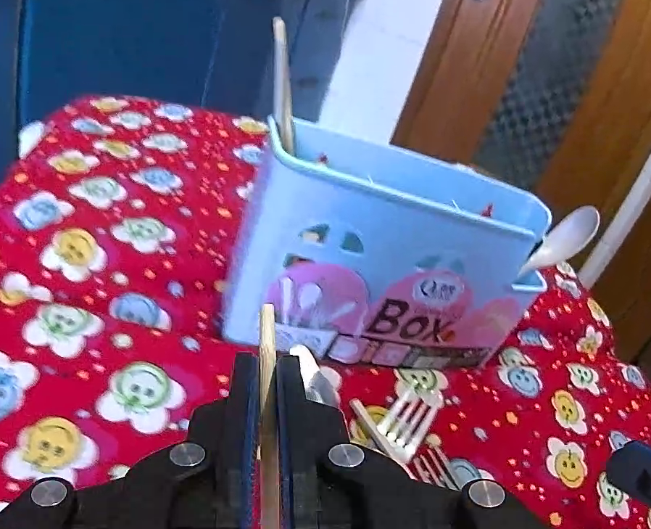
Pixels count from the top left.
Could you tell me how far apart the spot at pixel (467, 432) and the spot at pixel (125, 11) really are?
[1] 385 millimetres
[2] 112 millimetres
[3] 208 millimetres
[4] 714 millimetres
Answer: 4
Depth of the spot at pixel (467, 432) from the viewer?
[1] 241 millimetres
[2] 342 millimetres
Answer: 1
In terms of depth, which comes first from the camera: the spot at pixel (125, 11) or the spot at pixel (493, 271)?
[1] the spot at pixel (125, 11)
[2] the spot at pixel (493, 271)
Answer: 2
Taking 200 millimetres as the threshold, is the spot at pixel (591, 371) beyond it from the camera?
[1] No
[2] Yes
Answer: 2
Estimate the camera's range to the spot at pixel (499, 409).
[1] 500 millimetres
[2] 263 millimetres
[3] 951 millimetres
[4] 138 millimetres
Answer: 2
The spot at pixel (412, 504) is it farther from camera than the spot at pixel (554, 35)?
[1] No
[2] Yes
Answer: 1
